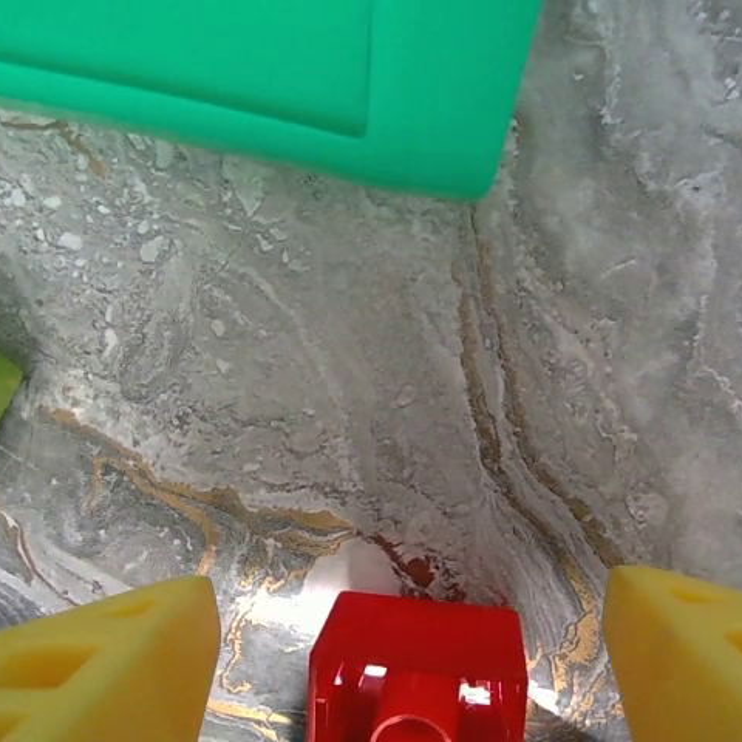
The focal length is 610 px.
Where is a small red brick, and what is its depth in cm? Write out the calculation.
Pixel: (416, 677)
Endpoints: (309, 667), (524, 667)
Size in pixels = 524 - 309 = 215 px
Physical size ≈ 3.2 cm
Distance = focal length · physical size / size in pixels = 610 · 3.2 / 215 = 9.1 cm
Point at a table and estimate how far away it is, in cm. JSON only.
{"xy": [651, 309], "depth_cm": 9.9}
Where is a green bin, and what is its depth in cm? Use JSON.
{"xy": [218, 79], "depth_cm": 6.7}
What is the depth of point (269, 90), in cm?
6.6
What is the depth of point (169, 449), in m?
0.112
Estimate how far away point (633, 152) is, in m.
0.096
